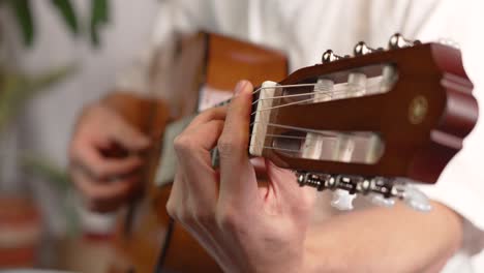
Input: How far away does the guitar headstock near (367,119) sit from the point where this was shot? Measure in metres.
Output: About 0.621m.
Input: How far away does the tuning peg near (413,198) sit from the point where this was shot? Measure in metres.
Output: About 0.609m.
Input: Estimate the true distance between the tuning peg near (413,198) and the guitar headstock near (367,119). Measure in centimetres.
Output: About 6.0cm.
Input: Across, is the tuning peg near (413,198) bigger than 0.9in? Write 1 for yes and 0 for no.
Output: 0
